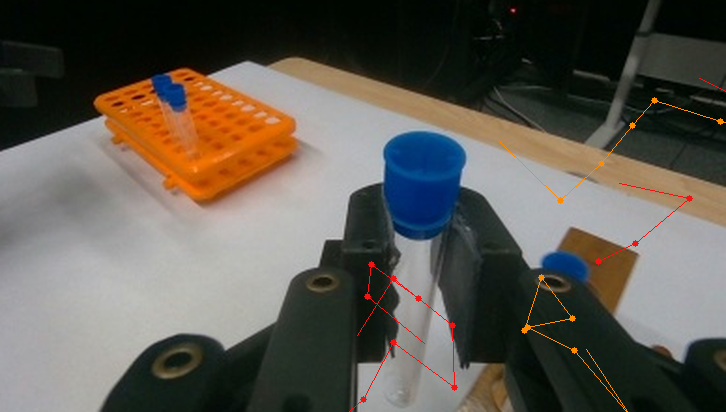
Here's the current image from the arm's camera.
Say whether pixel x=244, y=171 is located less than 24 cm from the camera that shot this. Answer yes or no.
no
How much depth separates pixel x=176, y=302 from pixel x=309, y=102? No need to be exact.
about 25 cm
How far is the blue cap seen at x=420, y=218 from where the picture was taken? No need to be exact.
about 7 cm
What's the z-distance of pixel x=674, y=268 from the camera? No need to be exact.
about 30 cm
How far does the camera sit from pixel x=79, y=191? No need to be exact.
about 42 cm
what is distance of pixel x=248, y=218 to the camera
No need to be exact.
about 38 cm
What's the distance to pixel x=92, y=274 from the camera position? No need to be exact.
about 33 cm
